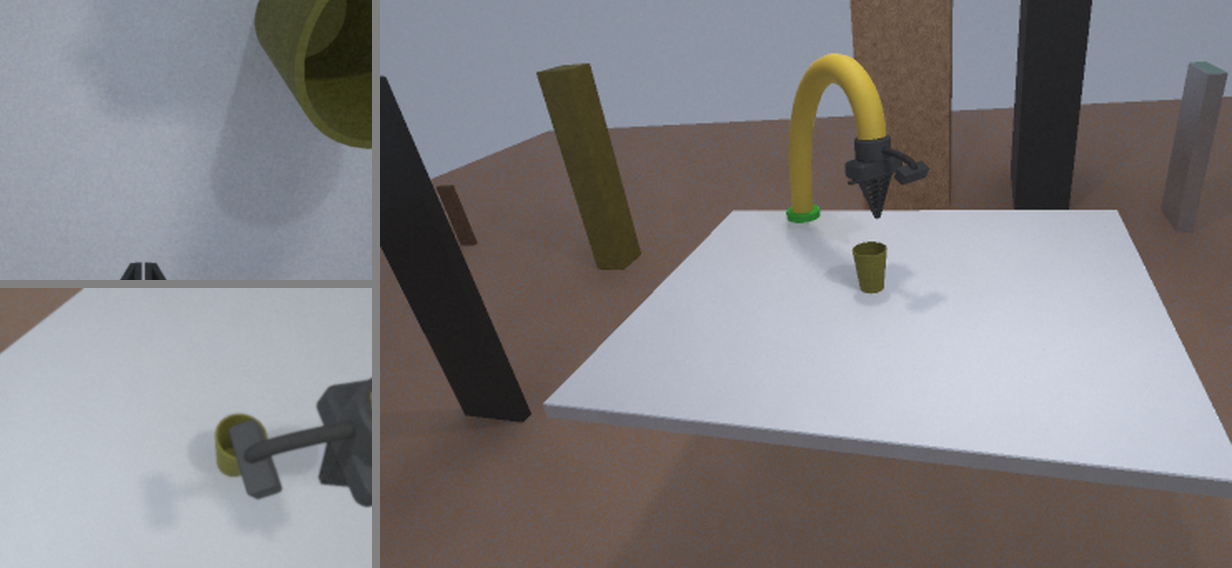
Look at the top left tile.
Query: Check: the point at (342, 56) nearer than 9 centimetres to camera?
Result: No.
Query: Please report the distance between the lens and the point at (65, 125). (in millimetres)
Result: 219 millimetres, roughly.
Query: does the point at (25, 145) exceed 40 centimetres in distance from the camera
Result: No.
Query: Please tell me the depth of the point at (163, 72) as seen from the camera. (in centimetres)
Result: Looks like 21.4 centimetres.
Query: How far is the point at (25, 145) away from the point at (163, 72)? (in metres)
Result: approx 0.090 metres
